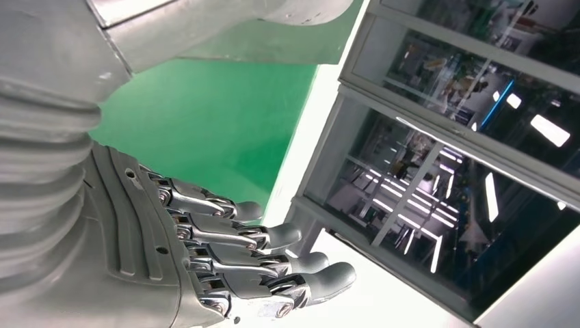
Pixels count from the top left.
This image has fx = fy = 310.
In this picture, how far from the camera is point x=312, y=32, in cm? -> Somewhere near 50.2 centimeters.
